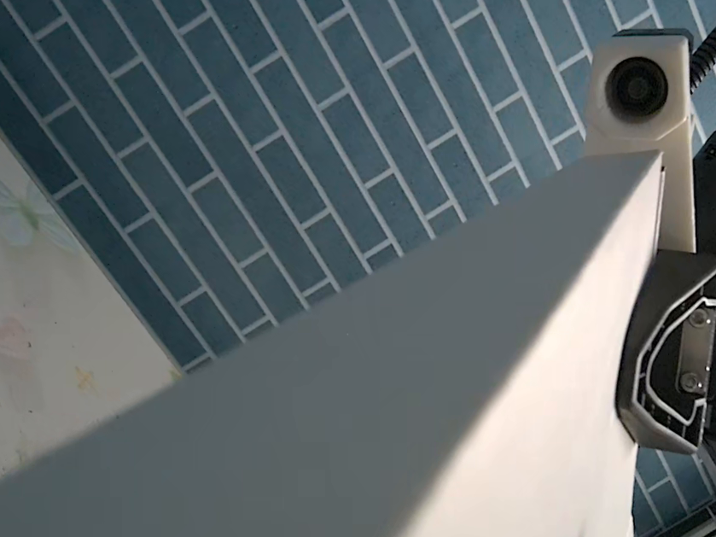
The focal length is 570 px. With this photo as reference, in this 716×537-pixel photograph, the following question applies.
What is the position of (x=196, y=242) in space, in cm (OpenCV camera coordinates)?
(-17.0, -2.7, 68.4)

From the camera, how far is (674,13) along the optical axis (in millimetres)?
581

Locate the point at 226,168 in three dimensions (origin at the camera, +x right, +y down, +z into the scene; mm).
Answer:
(-134, -100, 661)

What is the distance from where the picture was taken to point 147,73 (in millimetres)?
645

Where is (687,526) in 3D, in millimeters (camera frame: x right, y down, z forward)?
(440, 323, 698)

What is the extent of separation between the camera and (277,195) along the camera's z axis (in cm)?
66.2

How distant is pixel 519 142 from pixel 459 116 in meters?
0.07

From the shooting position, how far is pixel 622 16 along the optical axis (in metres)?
0.59

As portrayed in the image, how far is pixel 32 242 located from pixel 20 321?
0.288 ft

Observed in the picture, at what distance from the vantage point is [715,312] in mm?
183

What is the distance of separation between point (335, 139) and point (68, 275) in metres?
0.28

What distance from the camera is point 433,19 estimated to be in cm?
60.4

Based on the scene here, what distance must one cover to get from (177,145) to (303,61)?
0.519 ft

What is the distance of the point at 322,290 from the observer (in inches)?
26.97

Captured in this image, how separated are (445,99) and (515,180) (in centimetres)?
11.7

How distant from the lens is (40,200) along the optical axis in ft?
1.96

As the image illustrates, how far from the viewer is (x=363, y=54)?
619 mm

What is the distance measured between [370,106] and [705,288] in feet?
1.61
